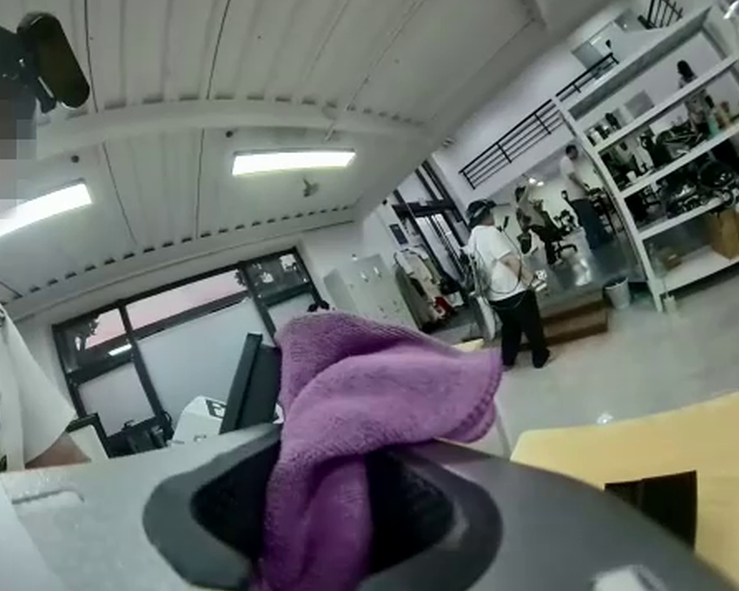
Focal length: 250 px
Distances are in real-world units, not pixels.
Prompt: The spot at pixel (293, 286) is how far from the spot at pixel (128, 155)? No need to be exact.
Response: I get 9 ft.

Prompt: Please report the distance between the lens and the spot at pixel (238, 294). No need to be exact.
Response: The camera is 10 ft from the spot at pixel (238, 294).

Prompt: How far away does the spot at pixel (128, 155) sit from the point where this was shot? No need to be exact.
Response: It's roughly 4 ft from the lens.

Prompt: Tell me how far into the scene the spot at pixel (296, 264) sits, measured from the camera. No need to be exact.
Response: Maybe 12 ft.

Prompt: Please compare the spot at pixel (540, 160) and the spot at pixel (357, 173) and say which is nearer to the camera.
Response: It's the spot at pixel (357, 173).

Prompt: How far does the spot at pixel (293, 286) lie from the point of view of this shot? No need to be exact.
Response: 12 ft, roughly.

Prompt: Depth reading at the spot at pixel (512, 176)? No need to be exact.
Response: About 22 ft.

